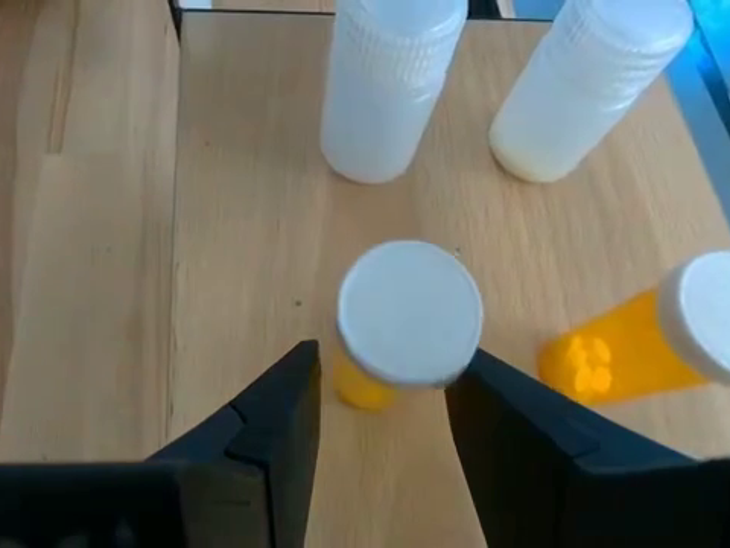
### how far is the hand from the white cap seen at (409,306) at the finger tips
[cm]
2.6cm.

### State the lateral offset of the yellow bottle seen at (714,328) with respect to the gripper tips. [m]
Right 0.060m.

